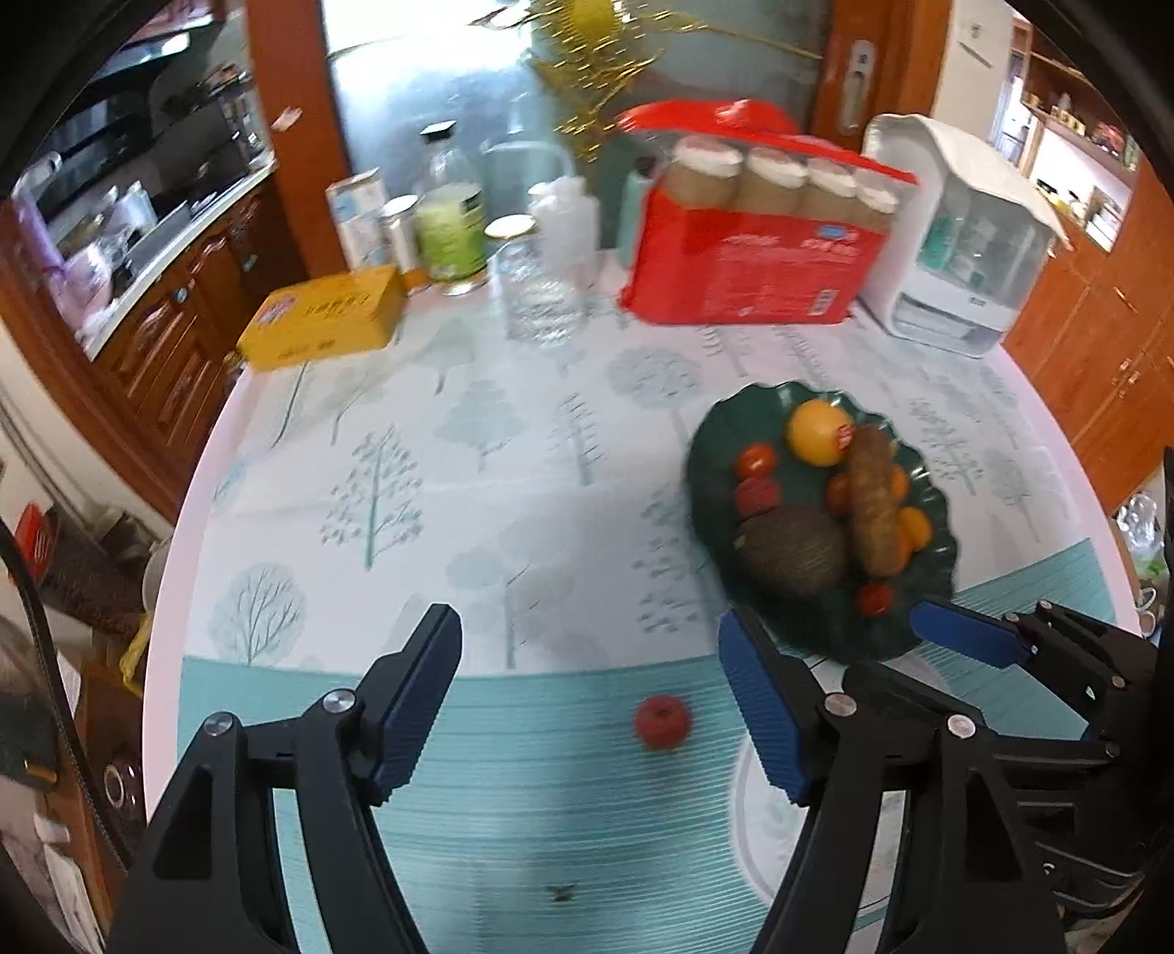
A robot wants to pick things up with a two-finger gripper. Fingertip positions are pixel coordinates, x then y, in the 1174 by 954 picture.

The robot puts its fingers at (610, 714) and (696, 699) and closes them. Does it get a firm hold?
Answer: No

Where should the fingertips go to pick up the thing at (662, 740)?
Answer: [[642, 682], [671, 765]]

